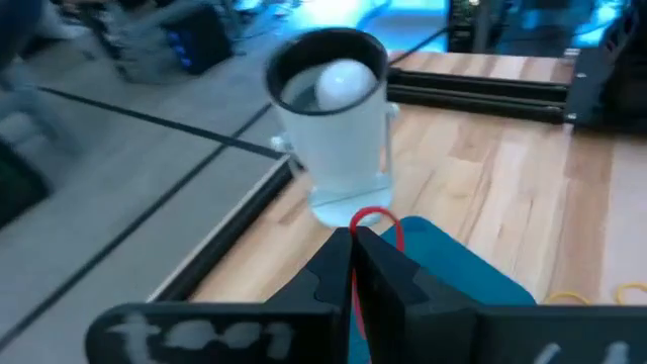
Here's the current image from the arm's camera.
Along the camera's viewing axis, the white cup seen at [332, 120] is 10.2 inches out.
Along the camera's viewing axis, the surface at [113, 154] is 95.3 inches out.
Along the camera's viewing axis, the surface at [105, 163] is 93.0 inches out.
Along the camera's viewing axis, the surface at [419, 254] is 12.4 inches out.
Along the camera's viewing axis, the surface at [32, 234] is 77.0 inches out.
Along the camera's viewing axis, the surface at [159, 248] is 64.7 inches out.
